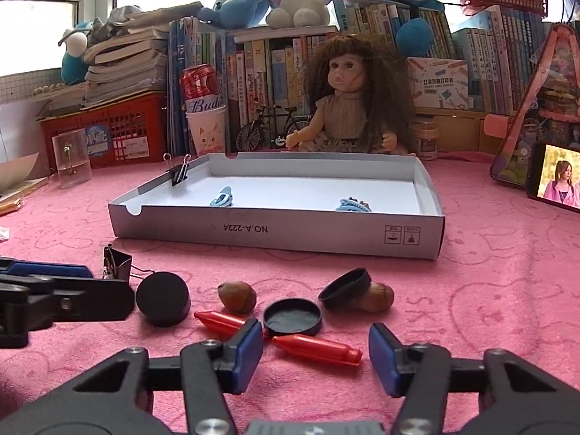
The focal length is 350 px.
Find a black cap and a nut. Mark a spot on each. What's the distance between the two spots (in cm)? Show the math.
Black cap: at (293, 318), depth ~ 19.7 cm
Nut: at (238, 297), depth ~ 19.9 cm
Offset in the image plane ~ 3.4 cm
Depth offset = 19.9 - 19.7 = 0.2 cm
Straight-line distance = sqrt(offset in the image plane**2 + depth offset**2) = sqrt(3.4**2 + 0.2**2) = 3.4 cm
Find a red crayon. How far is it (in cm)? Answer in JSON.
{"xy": [318, 348], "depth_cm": 16.6}
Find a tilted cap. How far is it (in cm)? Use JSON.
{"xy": [346, 290], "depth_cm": 19.6}
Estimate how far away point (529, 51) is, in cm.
53.2
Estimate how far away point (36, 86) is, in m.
0.612
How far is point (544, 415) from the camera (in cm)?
5.2
